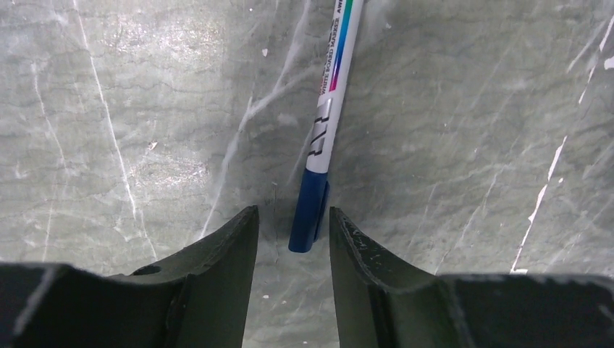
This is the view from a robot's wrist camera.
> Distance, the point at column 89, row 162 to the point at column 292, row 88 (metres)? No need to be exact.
0.09
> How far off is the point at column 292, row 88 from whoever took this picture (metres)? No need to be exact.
0.13
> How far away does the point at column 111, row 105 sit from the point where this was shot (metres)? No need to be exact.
0.13
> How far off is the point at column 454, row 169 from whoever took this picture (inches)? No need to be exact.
6
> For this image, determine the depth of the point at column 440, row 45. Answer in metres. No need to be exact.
0.13
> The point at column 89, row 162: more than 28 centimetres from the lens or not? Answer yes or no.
No
